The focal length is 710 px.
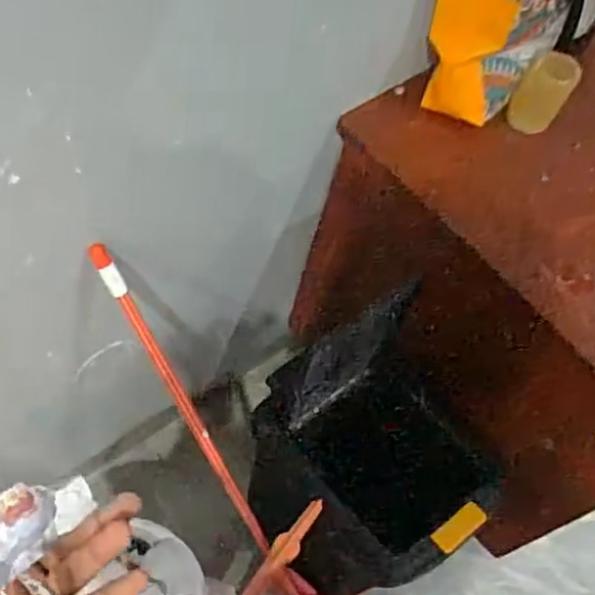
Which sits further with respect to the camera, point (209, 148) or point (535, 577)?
point (535, 577)

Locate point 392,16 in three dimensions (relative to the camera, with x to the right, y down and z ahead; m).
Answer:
(0.118, -0.373, 1.067)

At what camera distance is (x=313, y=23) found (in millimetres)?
1017

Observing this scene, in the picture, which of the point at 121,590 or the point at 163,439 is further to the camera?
the point at 163,439

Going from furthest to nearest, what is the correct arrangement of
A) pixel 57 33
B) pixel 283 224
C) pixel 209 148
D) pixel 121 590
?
1. pixel 283 224
2. pixel 209 148
3. pixel 57 33
4. pixel 121 590

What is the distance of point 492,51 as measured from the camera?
1.015m

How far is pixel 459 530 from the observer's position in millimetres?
1042

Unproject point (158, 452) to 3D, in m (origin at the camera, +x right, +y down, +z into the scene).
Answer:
(-0.286, 0.320, 1.416)

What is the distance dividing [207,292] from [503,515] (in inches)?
23.09

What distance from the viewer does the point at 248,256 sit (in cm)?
116.8

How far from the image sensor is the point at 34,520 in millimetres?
353

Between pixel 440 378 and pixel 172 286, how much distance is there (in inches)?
17.41

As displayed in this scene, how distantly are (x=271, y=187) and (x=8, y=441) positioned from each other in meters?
0.558

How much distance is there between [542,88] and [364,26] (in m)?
0.261

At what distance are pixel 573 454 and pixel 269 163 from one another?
1.943 feet

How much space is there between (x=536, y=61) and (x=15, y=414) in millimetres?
886

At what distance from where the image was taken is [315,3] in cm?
101.0

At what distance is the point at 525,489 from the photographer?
1.100m

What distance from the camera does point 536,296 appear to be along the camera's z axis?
103.6cm

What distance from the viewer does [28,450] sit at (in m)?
1.067

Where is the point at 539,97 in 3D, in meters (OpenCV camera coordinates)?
(0.325, -0.267, 1.108)

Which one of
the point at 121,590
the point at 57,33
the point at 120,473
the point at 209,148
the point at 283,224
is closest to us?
the point at 121,590

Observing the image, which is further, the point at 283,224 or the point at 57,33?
the point at 283,224
